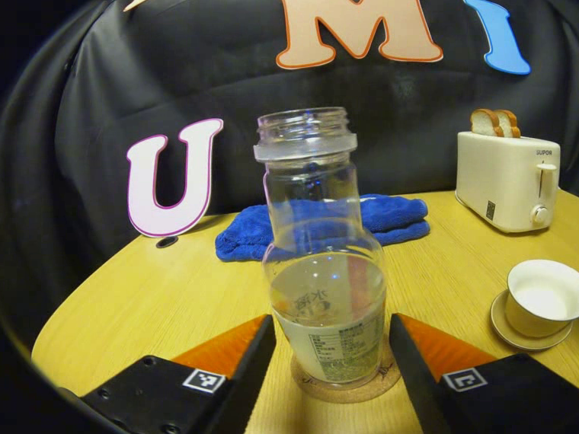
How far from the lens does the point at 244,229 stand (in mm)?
381

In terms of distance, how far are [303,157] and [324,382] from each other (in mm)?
158

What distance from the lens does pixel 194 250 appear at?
41.6cm

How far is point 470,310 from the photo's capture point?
0.166 metres

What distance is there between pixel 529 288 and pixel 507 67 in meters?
0.588

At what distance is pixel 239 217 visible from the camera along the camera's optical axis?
1.394 feet

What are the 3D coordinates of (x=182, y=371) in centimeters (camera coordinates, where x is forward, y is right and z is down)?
(7.3, -4.7, 6.9)

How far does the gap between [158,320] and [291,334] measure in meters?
0.223

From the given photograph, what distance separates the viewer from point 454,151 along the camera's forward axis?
433 millimetres

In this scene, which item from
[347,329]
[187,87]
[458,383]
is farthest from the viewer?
[187,87]

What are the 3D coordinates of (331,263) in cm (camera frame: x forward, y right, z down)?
(9.4, 1.6, 2.1)

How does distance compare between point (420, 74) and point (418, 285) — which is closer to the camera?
point (418, 285)

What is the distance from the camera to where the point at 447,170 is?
1.500 ft

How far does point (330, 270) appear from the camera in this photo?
0.094 meters

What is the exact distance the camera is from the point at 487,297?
17.1 centimetres

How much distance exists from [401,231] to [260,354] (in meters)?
0.280

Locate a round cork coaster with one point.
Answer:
(345, 392)

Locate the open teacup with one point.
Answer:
[548, 298]

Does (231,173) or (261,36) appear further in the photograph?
(231,173)
